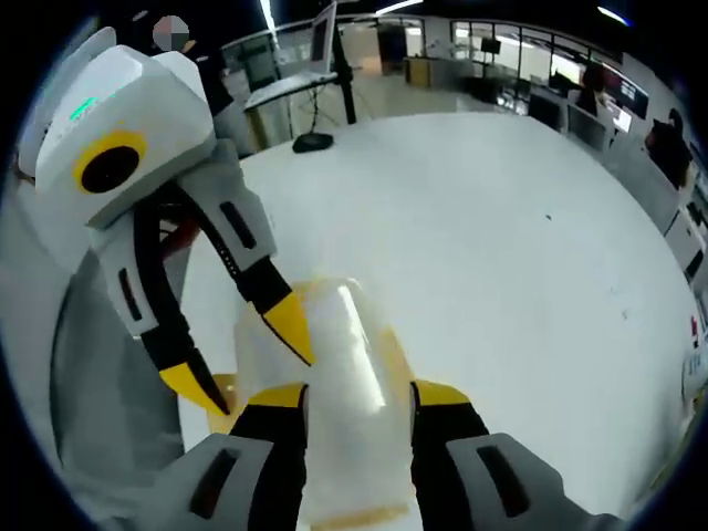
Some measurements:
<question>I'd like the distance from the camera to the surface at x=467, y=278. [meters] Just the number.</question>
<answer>0.247</answer>
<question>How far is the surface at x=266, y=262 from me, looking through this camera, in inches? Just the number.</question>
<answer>4.3</answer>
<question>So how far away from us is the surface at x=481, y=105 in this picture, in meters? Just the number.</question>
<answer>2.802</answer>
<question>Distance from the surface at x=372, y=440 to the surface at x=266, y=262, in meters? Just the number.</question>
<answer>0.173</answer>
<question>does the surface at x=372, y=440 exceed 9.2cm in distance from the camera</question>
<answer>yep</answer>
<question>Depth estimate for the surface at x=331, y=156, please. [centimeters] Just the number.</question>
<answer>45.1</answer>
